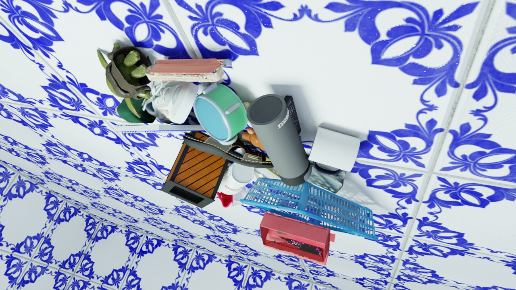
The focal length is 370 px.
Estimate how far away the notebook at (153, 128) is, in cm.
97.0
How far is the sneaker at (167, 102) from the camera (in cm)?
86.8
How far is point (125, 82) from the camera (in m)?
0.795
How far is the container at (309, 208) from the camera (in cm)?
108.8
